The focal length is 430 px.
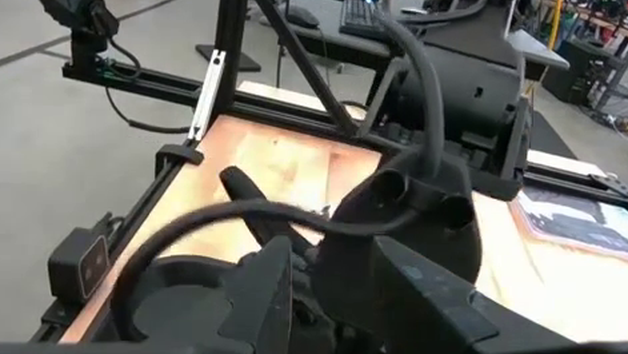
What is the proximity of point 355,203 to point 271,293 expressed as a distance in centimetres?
10.5

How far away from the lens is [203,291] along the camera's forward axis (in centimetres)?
40.4

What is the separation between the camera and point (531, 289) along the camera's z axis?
525 millimetres

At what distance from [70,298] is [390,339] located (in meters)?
0.351

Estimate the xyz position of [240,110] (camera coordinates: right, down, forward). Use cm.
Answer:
(-12.9, -11.6, 74.8)

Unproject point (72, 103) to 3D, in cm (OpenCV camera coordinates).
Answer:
(-142.0, -43.1, 247.1)

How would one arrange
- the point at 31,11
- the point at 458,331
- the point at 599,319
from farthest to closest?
the point at 31,11, the point at 599,319, the point at 458,331

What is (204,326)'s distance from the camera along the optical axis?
0.200 ft

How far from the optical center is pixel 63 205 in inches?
68.68

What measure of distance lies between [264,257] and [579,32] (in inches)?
238.53

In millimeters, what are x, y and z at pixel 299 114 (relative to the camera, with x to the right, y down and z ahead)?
(-28, -113, 783)

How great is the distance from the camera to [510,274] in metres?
0.541

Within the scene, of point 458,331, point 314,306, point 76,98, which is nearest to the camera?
point 458,331

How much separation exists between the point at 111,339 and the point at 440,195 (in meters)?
0.294

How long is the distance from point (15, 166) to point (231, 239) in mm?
1887

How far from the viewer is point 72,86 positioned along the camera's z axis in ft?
8.686

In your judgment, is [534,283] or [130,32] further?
[130,32]

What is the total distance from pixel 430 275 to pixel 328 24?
1221 mm

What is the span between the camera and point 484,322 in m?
0.064

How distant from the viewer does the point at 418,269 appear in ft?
0.278

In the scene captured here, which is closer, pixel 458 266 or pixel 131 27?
pixel 458 266

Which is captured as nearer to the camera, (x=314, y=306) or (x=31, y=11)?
(x=314, y=306)

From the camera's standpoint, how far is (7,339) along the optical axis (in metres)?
1.210
